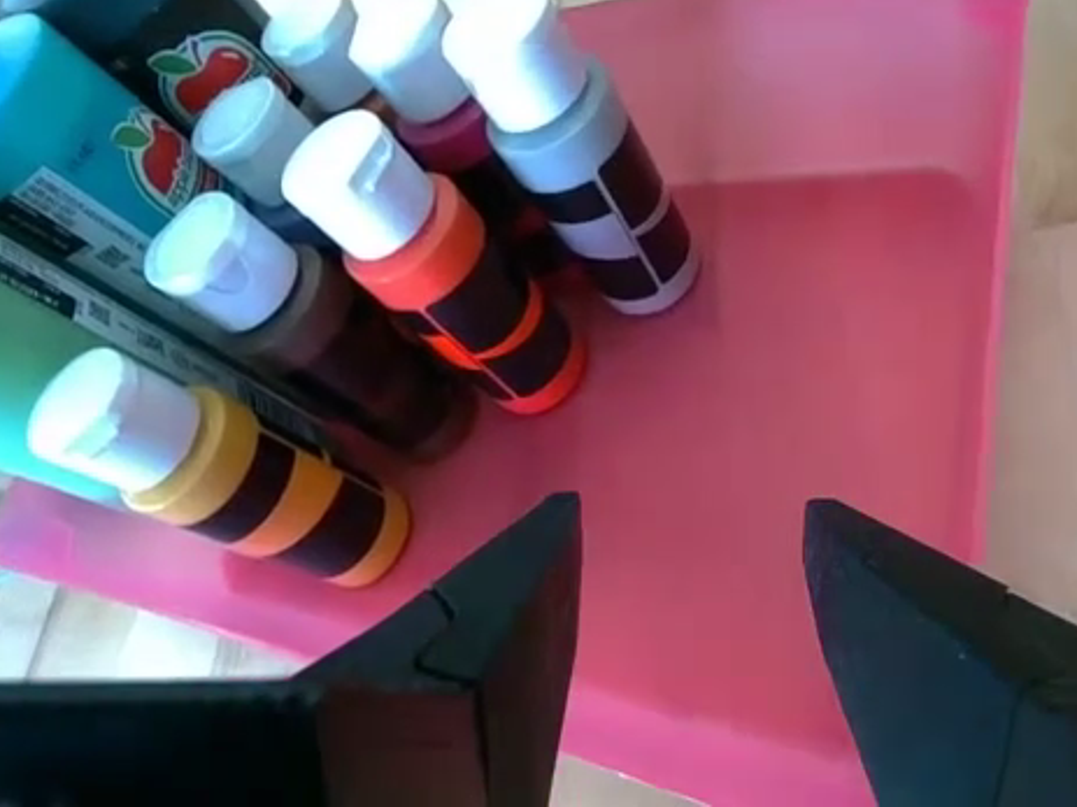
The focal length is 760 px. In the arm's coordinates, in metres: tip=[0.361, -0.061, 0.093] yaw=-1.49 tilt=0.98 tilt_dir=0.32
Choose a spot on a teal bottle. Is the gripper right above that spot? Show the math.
Teal bottle: at (15, 131)
Where the gripper would land: (793, 669)
Gap right in the image ≈ -0.136 m
Gap up in the image ≈ 0.094 m
Image right, in the arm's axes = (cos(yaw), sin(yaw)) = (cos(-1.49), sin(-1.49)) = (0.081, -0.997)
Image up, in the arm's axes = (-sin(yaw), cos(yaw)) = (0.997, 0.081)
Move = gap right × image right + gap up × image up = -0.136 × (0.081, -0.997) + 0.094 × (0.997, 0.081) = (0.083, 0.143) m
Target = tip + move = (0.361, -0.061) + (0.083, 0.143) = (0.444, 0.082) m
Distance to move = √(0.083² + 0.143²) = 0.165 m
Lined up (within 0.02 m)? 0.165 ≥ 0.02, so no
